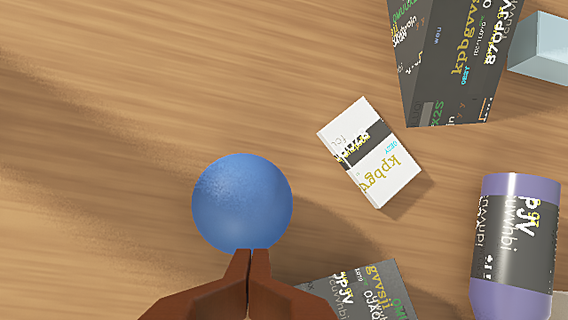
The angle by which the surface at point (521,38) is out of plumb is 0°.
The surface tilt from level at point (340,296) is 18°.
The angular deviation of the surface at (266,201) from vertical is 70°.
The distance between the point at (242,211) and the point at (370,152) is 4.3in.
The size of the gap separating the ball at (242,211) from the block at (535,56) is 8.2in.
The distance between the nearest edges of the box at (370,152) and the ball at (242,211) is 1.8in.
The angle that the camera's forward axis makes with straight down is 15°.
